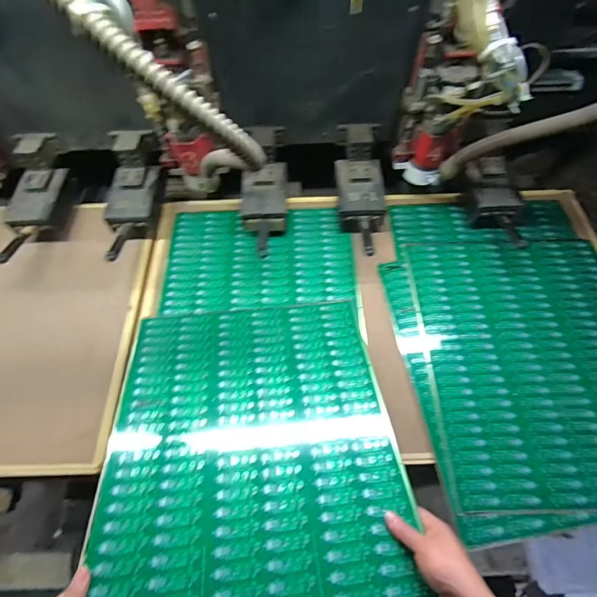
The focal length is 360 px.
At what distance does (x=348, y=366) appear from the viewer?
66.9 centimetres

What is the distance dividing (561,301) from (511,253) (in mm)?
146

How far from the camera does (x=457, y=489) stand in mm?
596

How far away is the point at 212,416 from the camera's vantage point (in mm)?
591

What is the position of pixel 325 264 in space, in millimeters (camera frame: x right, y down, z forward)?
(63, -79, 830)

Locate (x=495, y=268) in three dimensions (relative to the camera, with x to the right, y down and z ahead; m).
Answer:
(0.451, -0.069, 0.815)

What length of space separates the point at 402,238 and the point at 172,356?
588mm

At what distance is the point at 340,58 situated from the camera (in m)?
0.724

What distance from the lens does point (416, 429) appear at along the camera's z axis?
653mm

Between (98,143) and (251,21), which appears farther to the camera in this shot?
(98,143)

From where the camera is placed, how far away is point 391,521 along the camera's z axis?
0.487 meters

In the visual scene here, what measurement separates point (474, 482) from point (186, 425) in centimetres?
49.0

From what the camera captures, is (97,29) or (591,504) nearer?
(97,29)

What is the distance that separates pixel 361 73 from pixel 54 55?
630 millimetres

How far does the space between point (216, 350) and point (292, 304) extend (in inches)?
7.48

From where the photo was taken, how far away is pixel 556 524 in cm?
56.6

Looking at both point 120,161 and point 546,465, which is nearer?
point 546,465

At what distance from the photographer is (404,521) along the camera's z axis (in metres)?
0.500

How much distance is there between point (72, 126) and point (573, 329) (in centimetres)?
120.3

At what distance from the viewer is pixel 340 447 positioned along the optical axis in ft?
1.863

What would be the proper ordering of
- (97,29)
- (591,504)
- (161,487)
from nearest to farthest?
1. (97,29)
2. (161,487)
3. (591,504)

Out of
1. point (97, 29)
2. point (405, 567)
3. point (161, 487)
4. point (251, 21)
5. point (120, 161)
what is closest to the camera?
point (97, 29)

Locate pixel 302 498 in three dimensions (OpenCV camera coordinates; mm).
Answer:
(5, 290, 514)
